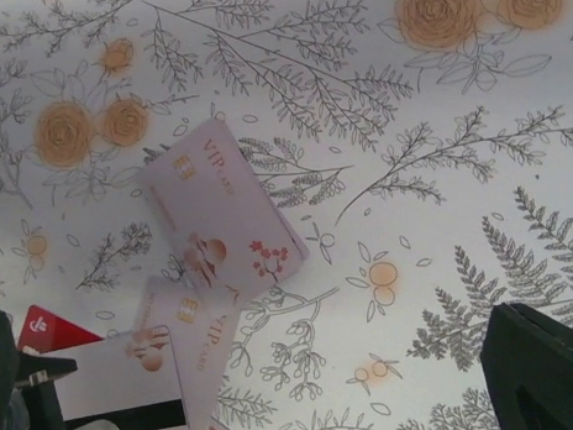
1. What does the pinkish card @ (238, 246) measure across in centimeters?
Side to side, the width of the pinkish card @ (238, 246) is about 5.7 cm.
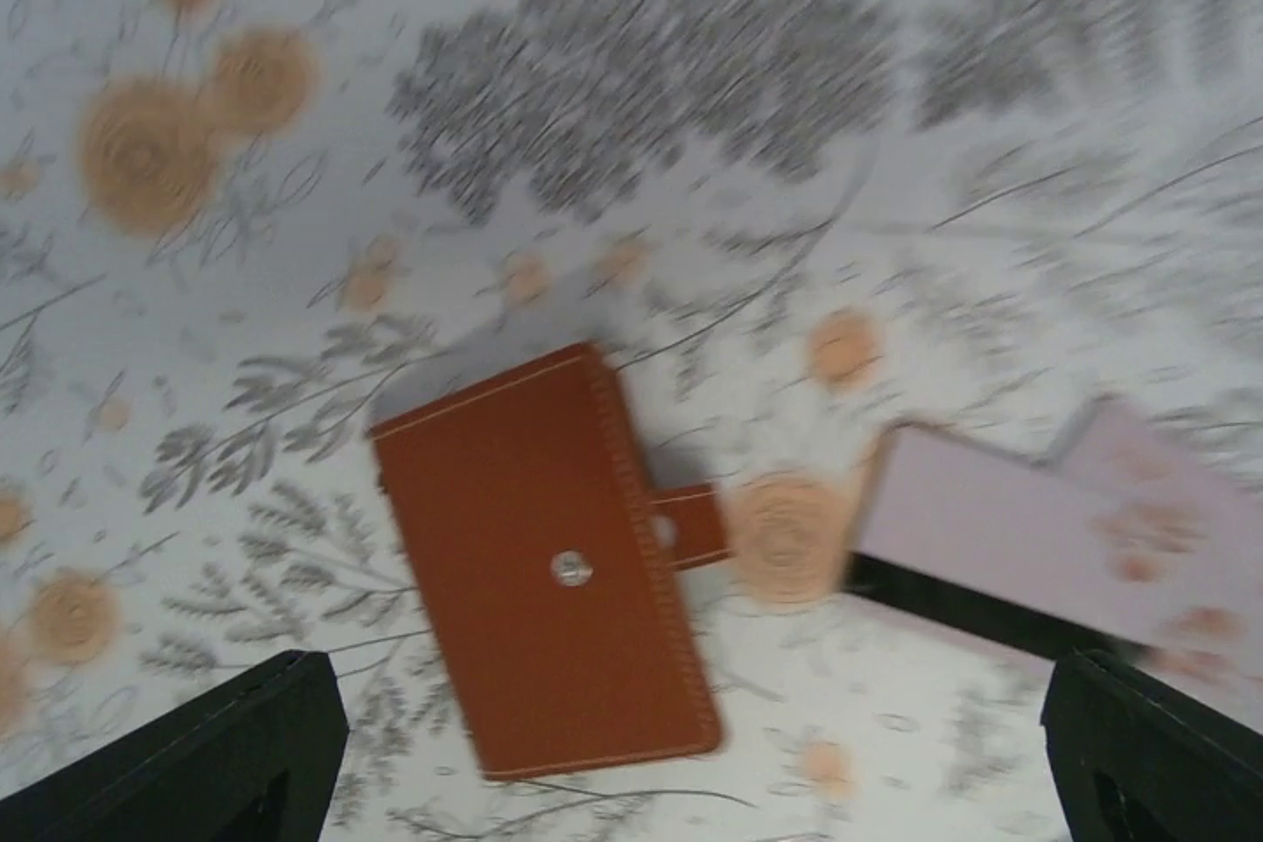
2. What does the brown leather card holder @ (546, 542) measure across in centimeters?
Side to side, the width of the brown leather card holder @ (546, 542) is about 8.5 cm.
